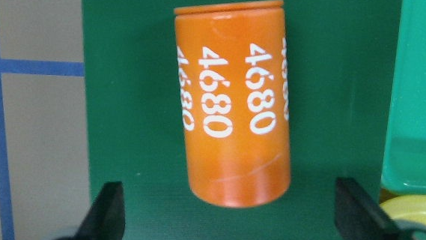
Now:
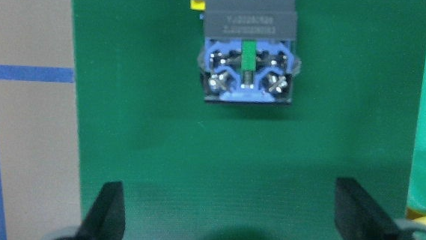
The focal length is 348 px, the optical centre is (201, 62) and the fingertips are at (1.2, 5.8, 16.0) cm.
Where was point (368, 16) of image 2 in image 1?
[346, 8]
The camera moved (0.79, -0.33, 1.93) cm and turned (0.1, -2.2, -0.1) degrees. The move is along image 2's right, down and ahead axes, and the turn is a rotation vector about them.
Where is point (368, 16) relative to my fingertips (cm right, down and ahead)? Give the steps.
In image 1: (346, 8)
Lens distortion: small
Corrected for the turn = (346, 8) rotated by (-0.1, 2.2, 0.1) degrees = (362, 8)
Shift in y = 8 - 16 = -8 px, too small to triangulate
Estimated depth ≈ 14.2 cm
Right of the camera = (x - centre x) × depth / focal length = (368 - 201) × 14.2 / 348 = 6.8 cm
Down from the camera = (y - centre y) × depth / focal length = (16 - 62) × 14.2 / 348 = -1.9 cm
Offset = (right, down, depth) - fingertips = (6.8, -1.9, 14.2) - (1.2, 5.8, 16.0) = (5.6, -7.7, -1.8) cm
Would closing now pinch that exact spot? no
